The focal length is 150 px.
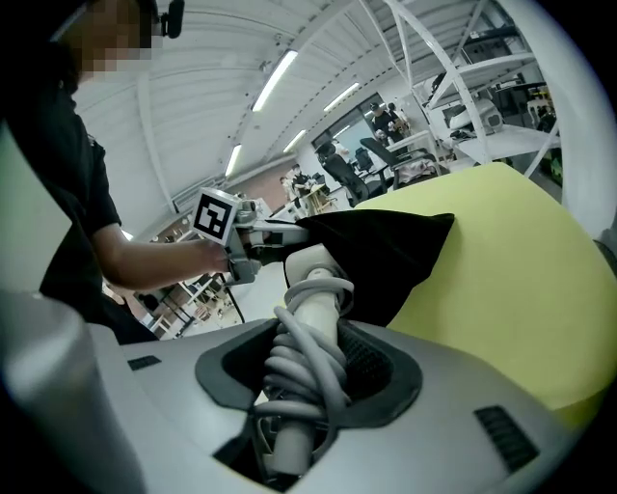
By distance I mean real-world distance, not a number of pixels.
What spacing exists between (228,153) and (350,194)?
3675 millimetres

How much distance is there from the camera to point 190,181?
9.982 ft

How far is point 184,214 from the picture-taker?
3160mm

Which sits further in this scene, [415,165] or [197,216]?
[415,165]

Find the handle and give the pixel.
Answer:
(318, 315)

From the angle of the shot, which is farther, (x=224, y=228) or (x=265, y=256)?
(x=265, y=256)

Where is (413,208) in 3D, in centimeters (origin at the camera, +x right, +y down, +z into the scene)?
(30.5, -11.6, 37.4)

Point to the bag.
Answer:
(371, 254)

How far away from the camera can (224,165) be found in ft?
11.872

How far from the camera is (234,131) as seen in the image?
2582mm

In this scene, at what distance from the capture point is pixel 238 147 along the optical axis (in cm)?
271.8

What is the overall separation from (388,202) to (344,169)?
1.101m

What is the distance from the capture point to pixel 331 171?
1.546m

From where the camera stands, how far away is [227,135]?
8.276 feet

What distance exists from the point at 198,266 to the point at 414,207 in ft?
1.804

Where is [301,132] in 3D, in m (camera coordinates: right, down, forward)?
(-0.295, -3.881, 4.175)

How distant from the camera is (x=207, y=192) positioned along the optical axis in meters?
0.168

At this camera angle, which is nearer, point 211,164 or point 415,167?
point 415,167

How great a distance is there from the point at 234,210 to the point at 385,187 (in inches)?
65.59
